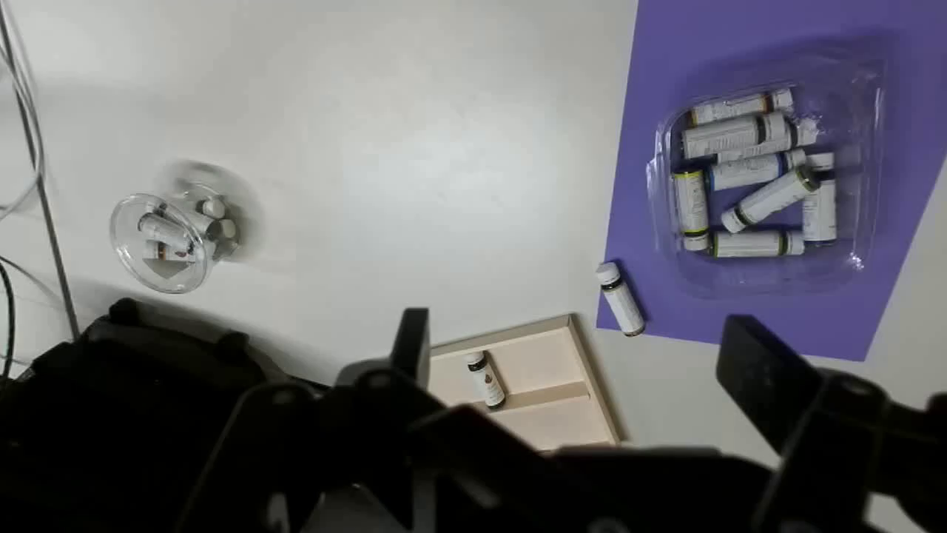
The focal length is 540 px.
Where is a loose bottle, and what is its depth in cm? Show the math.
Pixel: (621, 300)
Edges: (602, 262), (637, 335)
Size in the image = √((637 − 602)² + (335 − 262)²) = 81 px
Physical size ≈ 8.5 cm
Depth = focal length × physical size ÷ size in the image = 540 × 8.5 ÷ 81 = 56.7 cm
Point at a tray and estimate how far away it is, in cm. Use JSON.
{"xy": [769, 272], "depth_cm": 51.9}
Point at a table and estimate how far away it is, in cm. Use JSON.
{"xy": [656, 395], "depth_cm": 60.9}
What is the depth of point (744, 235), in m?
0.490
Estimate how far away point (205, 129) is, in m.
0.594
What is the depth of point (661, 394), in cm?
60.8
